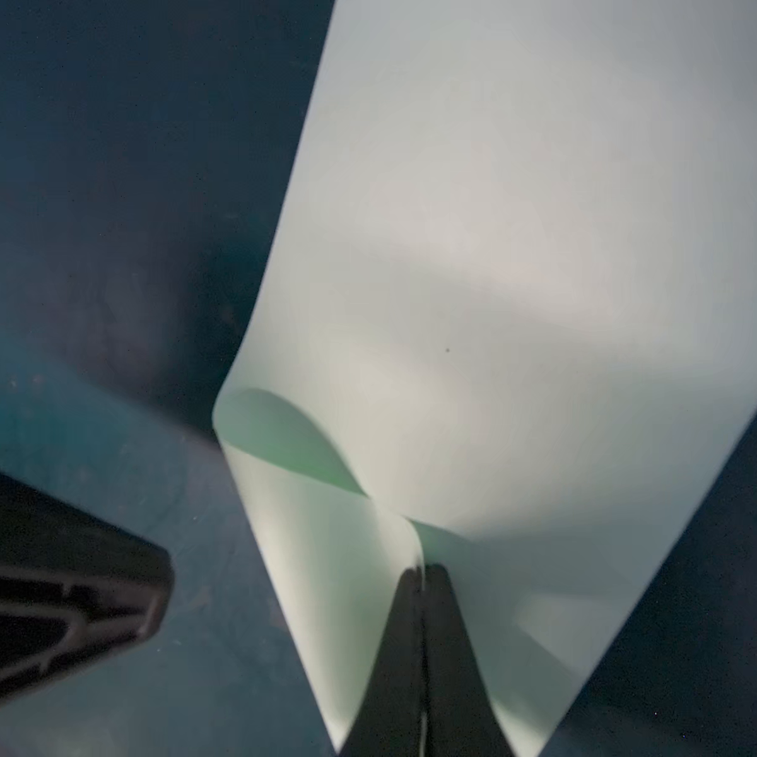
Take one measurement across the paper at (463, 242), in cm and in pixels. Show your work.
Physical size ≈ 10.1 cm
Edge pixels: (302, 140), (747, 423)
Apparent size = √((747 - 302)² + (423 - 140)²) = 527 px
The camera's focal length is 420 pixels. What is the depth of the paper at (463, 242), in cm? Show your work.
Depth = focal length · physical size / apparent size = 420 · 10.1 / 527 = 8.0 cm
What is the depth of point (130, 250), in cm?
11.2
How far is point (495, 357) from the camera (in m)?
0.086
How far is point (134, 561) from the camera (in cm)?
7.6
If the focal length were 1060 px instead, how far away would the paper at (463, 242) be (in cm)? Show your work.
Depth = focal length · physical size / apparent size = 1060 · 10.1 / 527 = 20.3 cm
